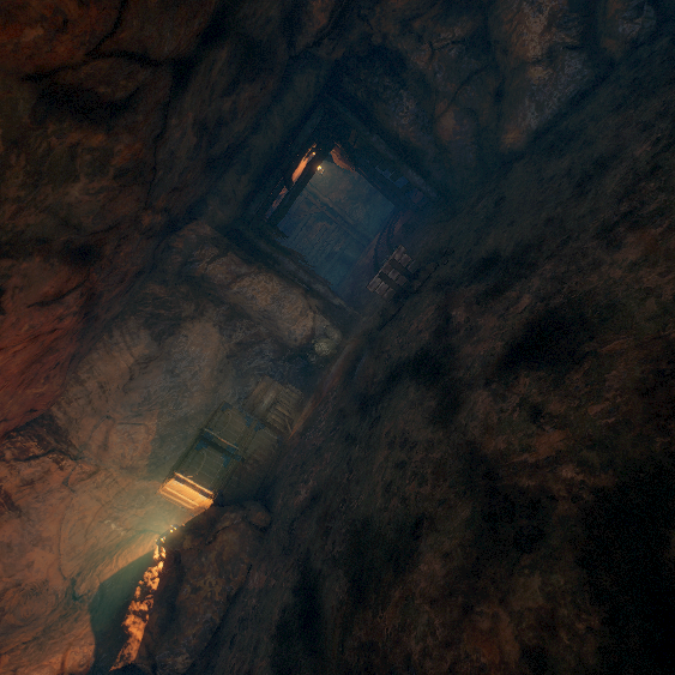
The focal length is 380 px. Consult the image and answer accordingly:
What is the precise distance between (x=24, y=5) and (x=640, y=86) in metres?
7.01

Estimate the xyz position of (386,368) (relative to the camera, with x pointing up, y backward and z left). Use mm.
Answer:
(-559, -6679, -858)

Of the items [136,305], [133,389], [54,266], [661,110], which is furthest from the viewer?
[133,389]

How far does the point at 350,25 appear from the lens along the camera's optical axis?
27.5 ft

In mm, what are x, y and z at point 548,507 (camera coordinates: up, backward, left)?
(-1193, -2610, -1473)

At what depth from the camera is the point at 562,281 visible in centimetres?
411

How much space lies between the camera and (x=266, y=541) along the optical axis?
6.49m

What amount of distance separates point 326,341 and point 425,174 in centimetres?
555

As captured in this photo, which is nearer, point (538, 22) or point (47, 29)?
point (47, 29)

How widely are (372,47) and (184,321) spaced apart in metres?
8.45

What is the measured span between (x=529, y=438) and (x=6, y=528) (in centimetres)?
1040

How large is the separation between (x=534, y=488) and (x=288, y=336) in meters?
8.92

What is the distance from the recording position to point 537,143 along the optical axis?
7.52m

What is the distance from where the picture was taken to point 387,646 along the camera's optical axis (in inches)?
116

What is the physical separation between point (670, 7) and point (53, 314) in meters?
10.7

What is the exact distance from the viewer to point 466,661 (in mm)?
2326

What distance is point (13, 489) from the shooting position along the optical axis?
8.05 m

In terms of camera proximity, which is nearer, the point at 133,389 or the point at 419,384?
the point at 419,384

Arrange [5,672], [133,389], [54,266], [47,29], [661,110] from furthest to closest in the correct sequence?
1. [133,389]
2. [5,672]
3. [54,266]
4. [661,110]
5. [47,29]

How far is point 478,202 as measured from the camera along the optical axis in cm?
827

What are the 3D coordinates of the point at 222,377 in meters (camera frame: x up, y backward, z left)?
(-1.22, -11.59, 3.48)

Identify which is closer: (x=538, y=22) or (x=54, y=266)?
(x=54, y=266)

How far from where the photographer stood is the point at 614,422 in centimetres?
262
